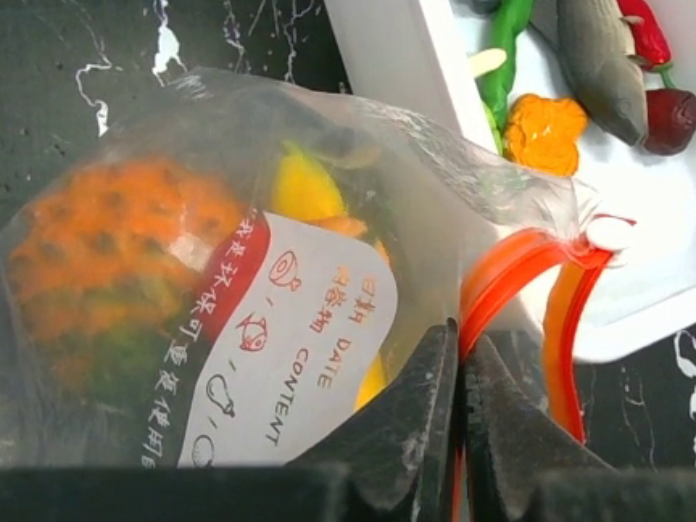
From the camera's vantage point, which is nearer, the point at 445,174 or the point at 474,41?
the point at 445,174

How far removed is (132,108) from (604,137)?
0.319 meters

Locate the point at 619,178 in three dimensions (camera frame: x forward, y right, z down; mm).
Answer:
(492, 201, -62)

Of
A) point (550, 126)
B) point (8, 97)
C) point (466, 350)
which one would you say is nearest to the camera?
point (466, 350)

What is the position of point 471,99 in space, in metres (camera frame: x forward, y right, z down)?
(0.285, 0.052, -0.067)

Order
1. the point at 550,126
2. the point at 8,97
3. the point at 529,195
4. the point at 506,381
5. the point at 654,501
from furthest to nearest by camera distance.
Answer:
1. the point at 550,126
2. the point at 8,97
3. the point at 529,195
4. the point at 506,381
5. the point at 654,501

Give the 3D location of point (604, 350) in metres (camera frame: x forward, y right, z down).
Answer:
(0.286, 0.110, 0.039)

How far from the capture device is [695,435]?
1.576ft

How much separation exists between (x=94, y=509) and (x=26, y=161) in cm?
35.9

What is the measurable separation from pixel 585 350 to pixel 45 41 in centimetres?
30.3

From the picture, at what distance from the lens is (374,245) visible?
17.7cm

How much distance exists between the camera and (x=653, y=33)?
19.31 inches

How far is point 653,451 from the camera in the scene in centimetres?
46.4

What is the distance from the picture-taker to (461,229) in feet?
0.532

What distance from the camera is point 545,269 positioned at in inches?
5.48

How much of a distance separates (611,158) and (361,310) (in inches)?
15.10

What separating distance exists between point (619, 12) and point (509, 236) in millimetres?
411

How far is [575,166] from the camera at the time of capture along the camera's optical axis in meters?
0.461

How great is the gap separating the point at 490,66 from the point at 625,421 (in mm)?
258

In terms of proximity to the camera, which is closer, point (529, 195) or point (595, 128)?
point (529, 195)

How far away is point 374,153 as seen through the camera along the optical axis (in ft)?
0.638

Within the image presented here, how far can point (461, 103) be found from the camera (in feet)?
0.930
